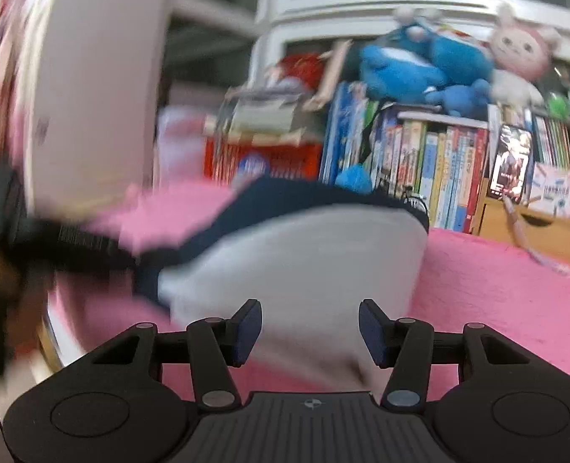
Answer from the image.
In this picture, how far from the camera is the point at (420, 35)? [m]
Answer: 0.523m.
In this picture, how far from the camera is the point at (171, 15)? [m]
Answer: 0.655m.
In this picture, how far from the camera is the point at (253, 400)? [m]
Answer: 0.056m.
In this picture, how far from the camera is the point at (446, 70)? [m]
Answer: 0.545m.
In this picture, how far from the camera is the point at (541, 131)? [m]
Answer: 0.472m.
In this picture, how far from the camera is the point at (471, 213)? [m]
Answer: 0.551m.
